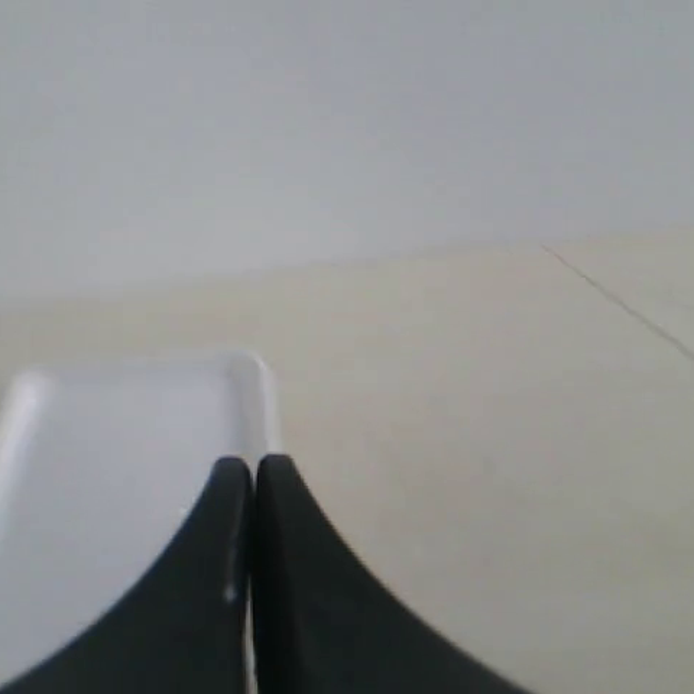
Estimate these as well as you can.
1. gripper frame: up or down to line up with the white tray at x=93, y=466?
It's down in the gripper's frame.
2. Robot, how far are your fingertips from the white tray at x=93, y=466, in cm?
The white tray is 38.7 cm away.
